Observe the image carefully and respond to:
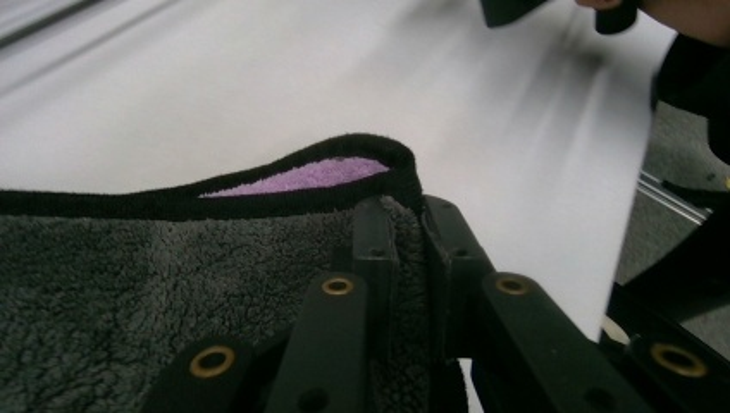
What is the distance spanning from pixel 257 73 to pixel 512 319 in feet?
0.63

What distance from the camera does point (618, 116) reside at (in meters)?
0.24

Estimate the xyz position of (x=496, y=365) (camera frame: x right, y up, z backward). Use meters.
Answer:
(0.022, -0.027, -0.064)

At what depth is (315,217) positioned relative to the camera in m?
0.14

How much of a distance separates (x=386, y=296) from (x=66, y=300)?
8.5 cm

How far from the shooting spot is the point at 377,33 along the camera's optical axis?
241mm

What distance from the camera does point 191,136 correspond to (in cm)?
18.1

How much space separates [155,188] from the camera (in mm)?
165

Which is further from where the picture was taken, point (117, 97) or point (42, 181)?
point (117, 97)

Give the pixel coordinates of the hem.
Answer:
[345,152]

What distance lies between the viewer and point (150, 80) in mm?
193

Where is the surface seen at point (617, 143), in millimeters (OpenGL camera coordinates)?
(156, 39, -230)

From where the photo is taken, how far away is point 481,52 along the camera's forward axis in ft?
0.82

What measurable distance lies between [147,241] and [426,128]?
0.486 feet

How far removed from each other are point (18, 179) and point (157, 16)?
118mm

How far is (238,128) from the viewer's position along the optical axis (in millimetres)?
188

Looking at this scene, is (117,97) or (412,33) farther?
(412,33)

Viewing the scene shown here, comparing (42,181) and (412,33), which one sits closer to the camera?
(42,181)
